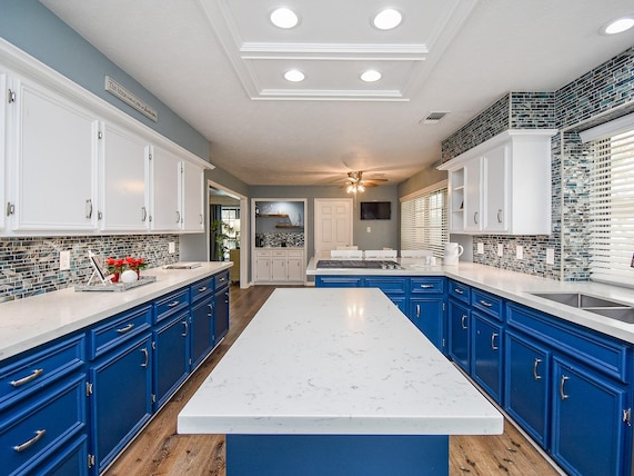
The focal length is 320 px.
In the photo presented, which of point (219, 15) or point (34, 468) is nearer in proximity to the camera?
point (34, 468)

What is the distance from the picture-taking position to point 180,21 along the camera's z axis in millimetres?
1827

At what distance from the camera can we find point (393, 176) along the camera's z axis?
678 cm

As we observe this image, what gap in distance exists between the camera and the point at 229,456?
0.89 metres

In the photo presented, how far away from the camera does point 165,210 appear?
3009 millimetres

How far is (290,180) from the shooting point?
24.2 feet

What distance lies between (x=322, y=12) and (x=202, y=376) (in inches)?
118

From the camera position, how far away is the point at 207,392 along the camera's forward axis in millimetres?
809

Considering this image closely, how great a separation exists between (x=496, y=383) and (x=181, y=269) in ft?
9.75

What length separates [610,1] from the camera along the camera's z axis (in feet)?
5.34

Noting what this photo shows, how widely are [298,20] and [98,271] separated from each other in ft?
6.70

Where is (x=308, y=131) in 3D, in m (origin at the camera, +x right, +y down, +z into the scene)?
(-0.10, -1.24, 3.76)

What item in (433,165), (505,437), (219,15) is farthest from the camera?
(433,165)

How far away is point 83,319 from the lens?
1.50 meters

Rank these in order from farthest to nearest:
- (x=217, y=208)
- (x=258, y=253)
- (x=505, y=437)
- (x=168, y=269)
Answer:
1. (x=217, y=208)
2. (x=258, y=253)
3. (x=168, y=269)
4. (x=505, y=437)

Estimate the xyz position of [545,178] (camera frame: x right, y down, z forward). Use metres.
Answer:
(1.90, -0.49, 2.64)

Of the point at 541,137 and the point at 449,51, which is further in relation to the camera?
the point at 541,137

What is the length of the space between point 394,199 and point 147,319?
6.88m

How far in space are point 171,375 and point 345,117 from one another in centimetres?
281

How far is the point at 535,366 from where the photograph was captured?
6.28ft

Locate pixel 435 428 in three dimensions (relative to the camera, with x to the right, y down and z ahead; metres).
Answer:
(0.26, 0.42, 0.70)

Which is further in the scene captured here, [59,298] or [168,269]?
[168,269]

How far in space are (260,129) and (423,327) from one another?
2808mm
